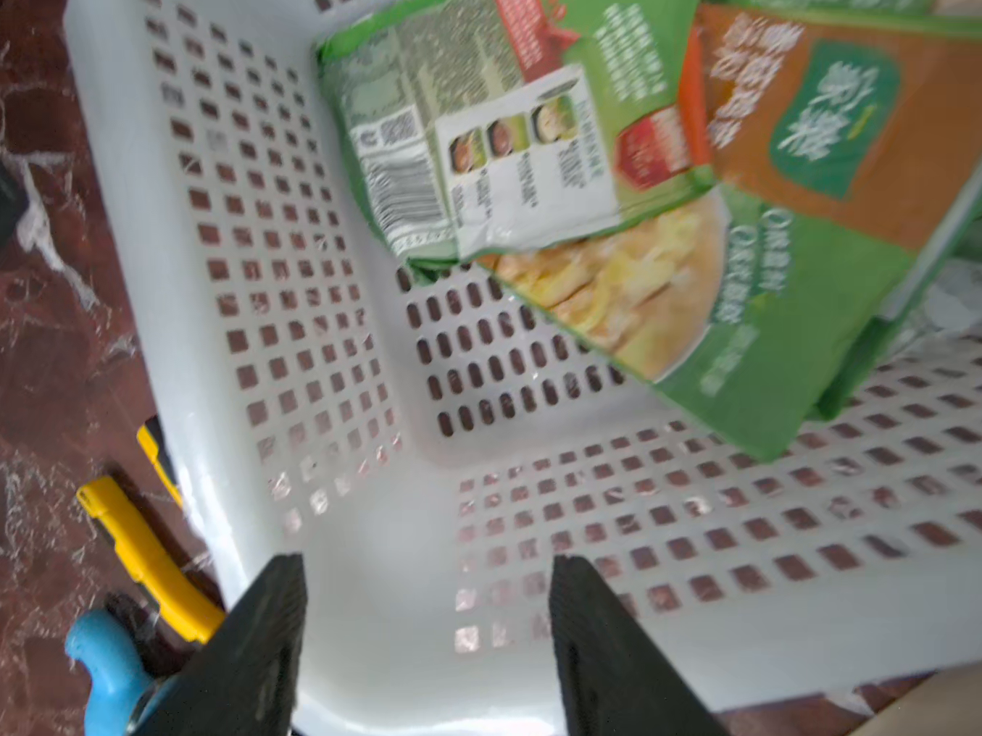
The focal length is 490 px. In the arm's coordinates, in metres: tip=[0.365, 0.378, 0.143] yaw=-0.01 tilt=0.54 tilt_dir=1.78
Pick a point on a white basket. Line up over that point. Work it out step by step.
White basket: at (395, 429)
Going straight down, the gripper lands at: (464, 445)
Gap right in the image ≈ -0.028 m
Gap up in the image ≈ 0.009 m
Image right, in the arm's axes = (cos(yaw), sin(yaw)) = (cos(-0.01), sin(-0.01)) = (1.000, -0.010)
Image up, in the arm's axes = (-sin(yaw), cos(yaw)) = (0.010, 1.000)
Move = gap right · image right + gap up · image up = -0.028 · (1.000, -0.010) + 0.009 · (0.010, 1.000) = (-0.028, 0.009) m
New position = tip + move = (0.365, 0.378) + (-0.028, 0.009) = (0.337, 0.387) m
Distance to move = √((-0.028)² + 0.009²) = 0.029 m
Lined up before moving (within 0.02 m)? 0.029 ≥ 0.02, so no
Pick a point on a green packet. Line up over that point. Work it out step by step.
Green packet: at (501, 90)
Going straight down, the gripper lands at: (464, 445)
Gap right in the image ≈ 0.017 m
Gap up in the image ≈ 0.137 m
Image right, in the arm's axes = (cos(yaw), sin(yaw)) = (cos(-0.01), sin(-0.01)) = (1.000, -0.010)
Image up, in the arm's axes = (-sin(yaw), cos(yaw)) = (0.010, 1.000)
Move = gap right · image right + gap up · image up = 0.017 · (1.000, -0.010) + 0.137 · (0.010, 1.000) = (0.018, 0.137) m
New position = tip + move = (0.365, 0.378) + (0.018, 0.137) = (0.383, 0.515) m
Distance to move = √(0.018² + 0.137²) = 0.138 m
Lined up before moving (within 0.02 m)? 0.138 ≥ 0.02, so no
